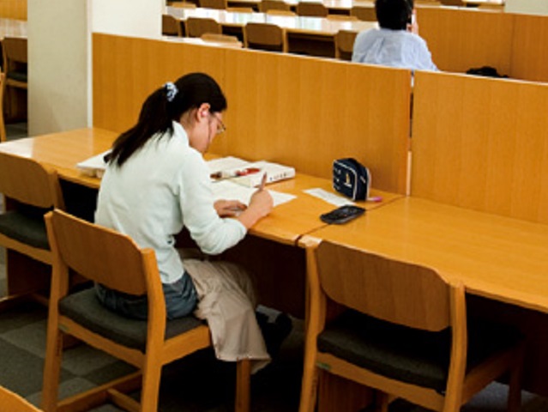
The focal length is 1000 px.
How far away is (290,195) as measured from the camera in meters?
3.26

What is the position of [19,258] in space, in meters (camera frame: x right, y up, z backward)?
(-1.02, -0.21, -4.01)

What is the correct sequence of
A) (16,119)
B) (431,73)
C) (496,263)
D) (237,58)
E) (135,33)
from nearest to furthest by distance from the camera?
(496,263) < (431,73) < (237,58) < (135,33) < (16,119)

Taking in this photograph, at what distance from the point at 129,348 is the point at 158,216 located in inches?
14.6

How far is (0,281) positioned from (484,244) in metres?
2.31

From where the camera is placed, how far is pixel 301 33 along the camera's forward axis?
309 inches

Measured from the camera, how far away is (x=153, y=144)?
2.80m

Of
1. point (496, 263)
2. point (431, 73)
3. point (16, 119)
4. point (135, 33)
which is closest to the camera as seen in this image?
point (496, 263)

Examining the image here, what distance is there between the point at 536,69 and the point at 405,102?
2046 millimetres

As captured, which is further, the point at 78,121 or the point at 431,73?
the point at 78,121

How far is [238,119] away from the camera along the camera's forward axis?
3729 mm

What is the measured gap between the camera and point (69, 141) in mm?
4066

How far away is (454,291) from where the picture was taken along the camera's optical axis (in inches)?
92.7

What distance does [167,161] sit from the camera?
9.10 feet

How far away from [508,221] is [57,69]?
2.48m

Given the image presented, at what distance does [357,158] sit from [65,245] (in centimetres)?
107

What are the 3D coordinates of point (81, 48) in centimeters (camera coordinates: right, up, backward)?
(-87, 71, -450)

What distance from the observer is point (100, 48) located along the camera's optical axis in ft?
13.9

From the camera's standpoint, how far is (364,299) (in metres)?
2.52

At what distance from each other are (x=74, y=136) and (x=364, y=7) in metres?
5.95

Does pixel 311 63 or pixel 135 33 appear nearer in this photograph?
pixel 311 63

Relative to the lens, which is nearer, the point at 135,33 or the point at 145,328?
the point at 145,328

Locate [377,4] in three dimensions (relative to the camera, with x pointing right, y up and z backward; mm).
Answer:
(512, 992, -4922)
